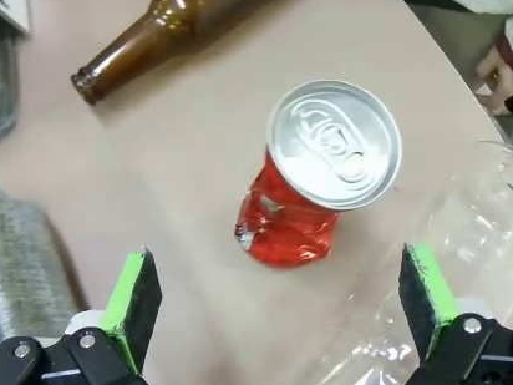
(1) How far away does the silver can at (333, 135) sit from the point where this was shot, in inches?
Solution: From the viewpoint of this photo, the silver can at (333, 135) is 6.6 inches away.
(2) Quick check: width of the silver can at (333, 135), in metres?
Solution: The width across the silver can at (333, 135) works out to 0.052 metres.
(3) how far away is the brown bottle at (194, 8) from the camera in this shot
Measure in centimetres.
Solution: The brown bottle at (194, 8) lies at roughly 29.9 centimetres from the camera.
